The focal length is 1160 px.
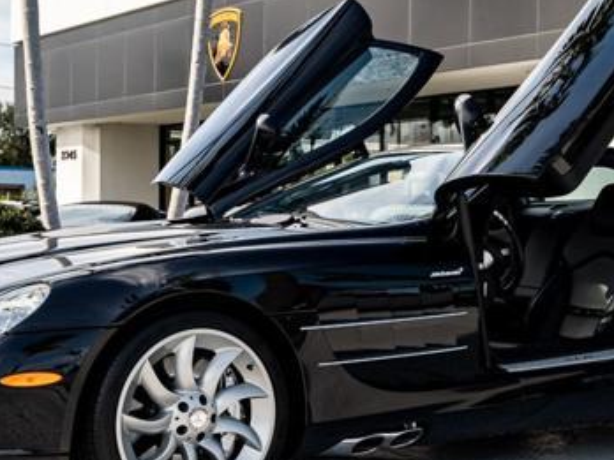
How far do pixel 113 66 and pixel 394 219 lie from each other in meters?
25.7

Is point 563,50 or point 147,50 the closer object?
point 563,50

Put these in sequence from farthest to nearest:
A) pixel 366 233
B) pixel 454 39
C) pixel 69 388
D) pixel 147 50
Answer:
1. pixel 147 50
2. pixel 454 39
3. pixel 366 233
4. pixel 69 388

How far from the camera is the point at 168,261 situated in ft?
12.8

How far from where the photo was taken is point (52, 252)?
13.9ft

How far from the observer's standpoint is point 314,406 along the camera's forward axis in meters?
4.07

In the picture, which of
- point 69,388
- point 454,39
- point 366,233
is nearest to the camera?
point 69,388

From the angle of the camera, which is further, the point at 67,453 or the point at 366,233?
the point at 366,233

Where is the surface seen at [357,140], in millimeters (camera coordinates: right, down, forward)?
(219, -391, 5090)

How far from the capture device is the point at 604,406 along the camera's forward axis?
490cm

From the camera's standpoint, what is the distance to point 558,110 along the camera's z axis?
4503mm

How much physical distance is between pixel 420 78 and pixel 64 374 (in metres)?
2.26

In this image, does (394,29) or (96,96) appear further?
(96,96)

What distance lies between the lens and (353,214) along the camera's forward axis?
4799 mm

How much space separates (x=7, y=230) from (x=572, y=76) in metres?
4.69

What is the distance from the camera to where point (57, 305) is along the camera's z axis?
3.70 m

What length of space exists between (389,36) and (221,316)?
665 inches

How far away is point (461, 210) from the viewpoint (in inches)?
178

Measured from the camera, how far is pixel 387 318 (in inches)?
167

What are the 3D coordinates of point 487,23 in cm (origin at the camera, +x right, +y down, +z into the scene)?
(287, -327, 1860)

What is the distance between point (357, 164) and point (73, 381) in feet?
6.88

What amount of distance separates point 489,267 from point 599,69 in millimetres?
1055

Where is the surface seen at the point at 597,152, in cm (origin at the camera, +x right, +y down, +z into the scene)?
(113, -30, 453)
